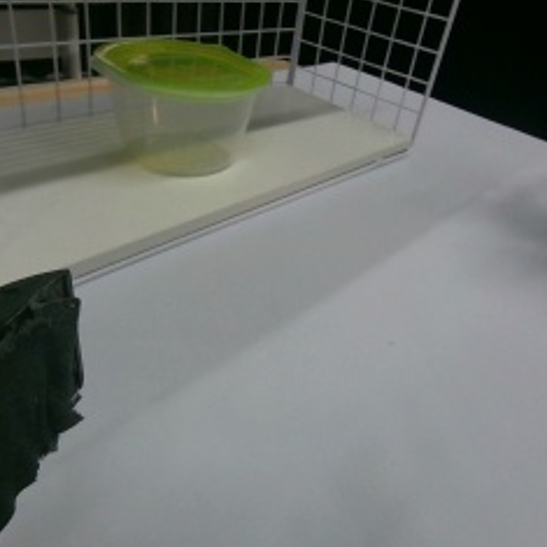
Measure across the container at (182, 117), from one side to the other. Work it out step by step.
Actual span ≈ 8.6 cm
Edges: (112, 108), (252, 108)
Apparent span = 252 - 112 = 140 px
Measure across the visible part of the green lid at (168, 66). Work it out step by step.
Actual span ≈ 10.6 cm
Edges: (94, 58), (268, 78)
Apparent span = sqrt((268 - 94)^2 + (78 - 58)^2) = 175 px
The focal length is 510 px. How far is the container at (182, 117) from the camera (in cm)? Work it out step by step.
Depth = focal length * actual span / apparent span = 510 * 8.6 / 140 = 31.3 cm
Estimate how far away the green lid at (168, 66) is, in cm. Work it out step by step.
Depth = focal length * actual span / apparent span = 510 * 10.6 / 175 = 30.9 cm
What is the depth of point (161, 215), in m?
0.289
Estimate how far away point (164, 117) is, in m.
0.295
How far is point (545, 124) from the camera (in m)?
0.681
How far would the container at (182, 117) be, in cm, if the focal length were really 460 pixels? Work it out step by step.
Depth = focal length * actual span / apparent span = 460 * 8.6 / 140 = 28.3 cm
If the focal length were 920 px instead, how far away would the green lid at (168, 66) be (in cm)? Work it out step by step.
Depth = focal length * actual span / apparent span = 920 * 10.6 / 175 = 55.7 cm
